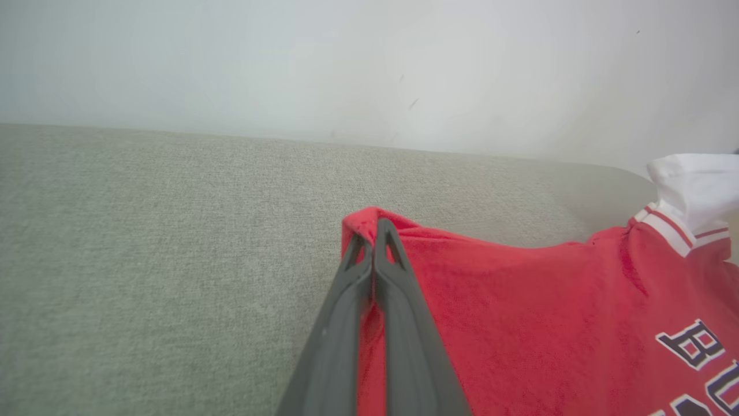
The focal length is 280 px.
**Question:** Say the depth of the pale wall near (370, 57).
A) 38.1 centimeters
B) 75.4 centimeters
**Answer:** A)

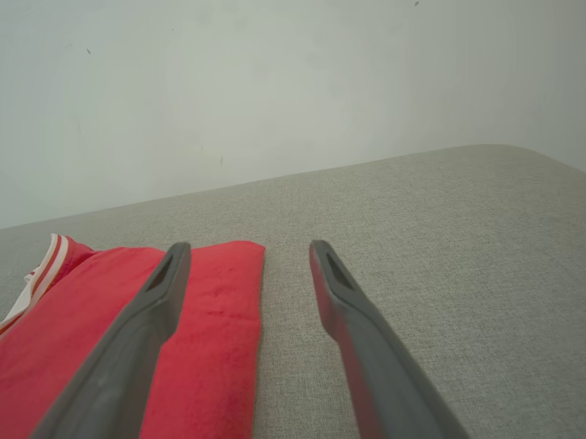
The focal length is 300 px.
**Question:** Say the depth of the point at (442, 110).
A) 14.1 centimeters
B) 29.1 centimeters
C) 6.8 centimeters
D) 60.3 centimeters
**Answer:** D)

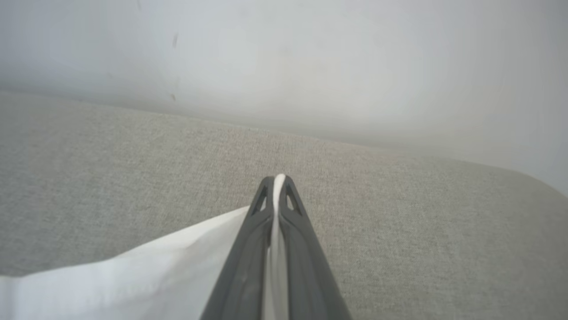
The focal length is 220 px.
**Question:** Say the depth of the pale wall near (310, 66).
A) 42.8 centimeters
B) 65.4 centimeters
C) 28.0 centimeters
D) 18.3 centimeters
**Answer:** C)

